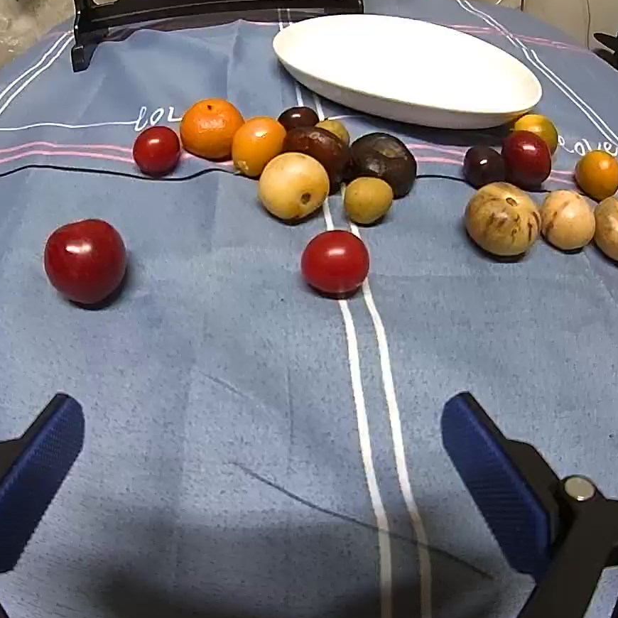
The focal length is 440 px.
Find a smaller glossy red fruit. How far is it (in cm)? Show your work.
Pixel: (334, 260)
Opposite edges: (301, 262), (369, 262)
Span in the image = 369 - 301 = 68 px
Real span: about 3.1 cm
Distance = focal length * real span / span in the image = 440 * 3.1 / 68 = 20.1 cm
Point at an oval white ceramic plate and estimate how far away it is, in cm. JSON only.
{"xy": [409, 71], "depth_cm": 38.5}
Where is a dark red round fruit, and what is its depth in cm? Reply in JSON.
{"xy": [85, 257], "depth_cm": 18.8}
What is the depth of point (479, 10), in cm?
54.3
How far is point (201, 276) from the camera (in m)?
0.218
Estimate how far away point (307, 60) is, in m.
0.389
